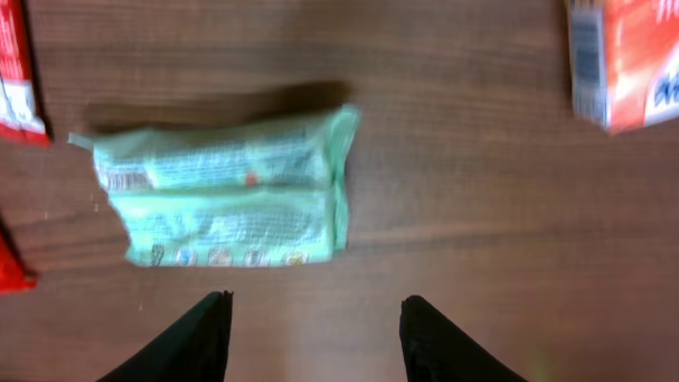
Would a small leftward step of the gripper, as seen by the wrist camera, shrink its side-to-side gap to the red stick packet at column 3, row 103?
yes
Would pushing the red stick packet at column 3, row 103 toward the teal packet at column 227, row 195 send it rightward in this image?
yes
If you read the image row by row starting at the top edge, which of the teal packet at column 227, row 195 or the red stick packet at column 3, row 103 comes up first?
the red stick packet
If this image were split down the middle into two tiles, which tile would lack the teal packet at column 227, row 195, right or left?
right
If I flick the orange carton at column 623, row 10 sideways toward whichever left-or-right border of the image is closest, does it go left or right?
right
